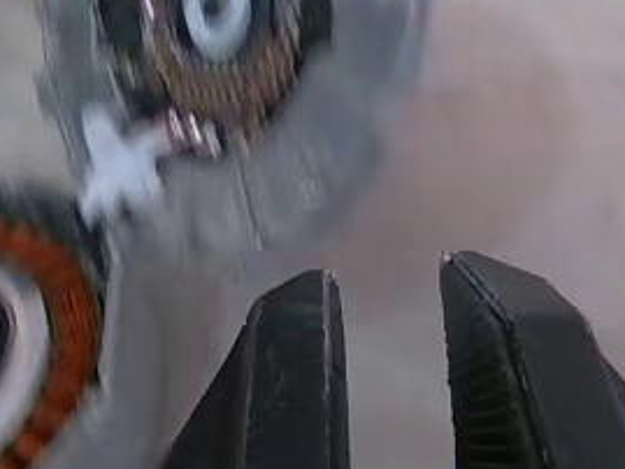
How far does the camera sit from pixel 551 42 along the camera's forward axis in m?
0.212

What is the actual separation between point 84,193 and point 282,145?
4.8 centimetres

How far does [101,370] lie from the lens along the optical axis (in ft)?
0.493

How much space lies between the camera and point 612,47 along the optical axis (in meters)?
0.206

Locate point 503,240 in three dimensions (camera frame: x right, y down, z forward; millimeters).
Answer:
(37, 1, 179)

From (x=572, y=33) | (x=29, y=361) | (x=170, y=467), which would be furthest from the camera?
(x=572, y=33)

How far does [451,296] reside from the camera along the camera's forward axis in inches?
3.80

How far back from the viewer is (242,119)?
147mm

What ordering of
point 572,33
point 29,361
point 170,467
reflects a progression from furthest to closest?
point 572,33 → point 29,361 → point 170,467

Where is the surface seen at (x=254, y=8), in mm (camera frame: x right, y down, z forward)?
(-9, -36, 146)

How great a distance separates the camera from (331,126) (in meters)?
0.133

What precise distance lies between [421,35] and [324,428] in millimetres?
70

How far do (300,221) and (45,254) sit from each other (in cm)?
6.2

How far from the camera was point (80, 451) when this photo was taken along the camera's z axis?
14.1 centimetres

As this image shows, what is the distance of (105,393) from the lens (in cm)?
14.6

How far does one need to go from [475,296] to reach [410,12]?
51 mm

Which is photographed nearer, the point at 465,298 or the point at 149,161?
the point at 465,298

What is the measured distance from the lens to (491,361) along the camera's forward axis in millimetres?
77

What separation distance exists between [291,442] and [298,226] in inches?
2.85

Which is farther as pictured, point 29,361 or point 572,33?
point 572,33

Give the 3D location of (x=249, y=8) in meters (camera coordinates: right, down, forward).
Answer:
(-0.010, -0.036, 0.147)

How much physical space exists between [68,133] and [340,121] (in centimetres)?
6.4

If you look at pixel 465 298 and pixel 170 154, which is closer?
pixel 465 298
